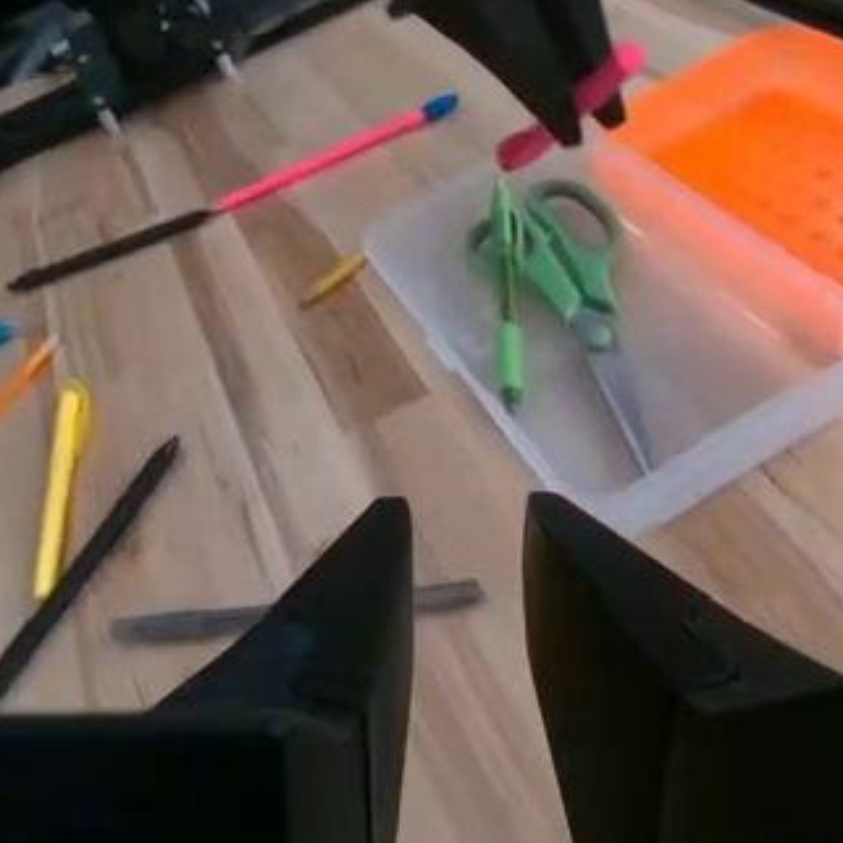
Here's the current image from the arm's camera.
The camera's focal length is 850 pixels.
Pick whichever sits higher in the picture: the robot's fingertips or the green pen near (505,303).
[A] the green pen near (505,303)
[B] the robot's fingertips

[A] the green pen near (505,303)

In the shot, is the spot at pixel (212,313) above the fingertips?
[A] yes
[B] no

[A] yes

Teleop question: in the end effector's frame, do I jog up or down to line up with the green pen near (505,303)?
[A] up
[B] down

[B] down

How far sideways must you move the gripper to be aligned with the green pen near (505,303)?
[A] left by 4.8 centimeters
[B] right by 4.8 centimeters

[B] right by 4.8 centimeters

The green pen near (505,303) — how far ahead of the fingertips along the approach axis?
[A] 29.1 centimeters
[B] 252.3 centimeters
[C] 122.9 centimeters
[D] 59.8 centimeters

[A] 29.1 centimeters

